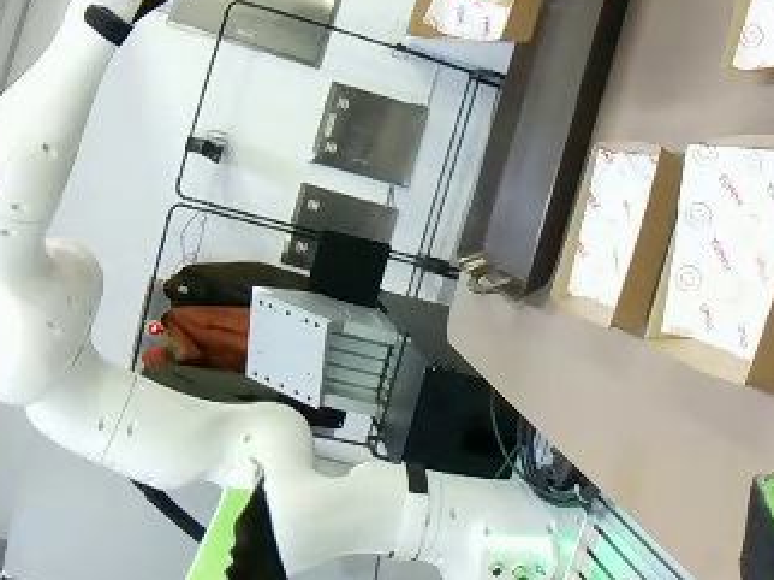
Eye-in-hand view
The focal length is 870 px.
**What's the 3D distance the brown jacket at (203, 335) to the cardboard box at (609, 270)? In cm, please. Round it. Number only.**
332

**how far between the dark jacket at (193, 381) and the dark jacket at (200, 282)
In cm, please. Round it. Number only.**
44

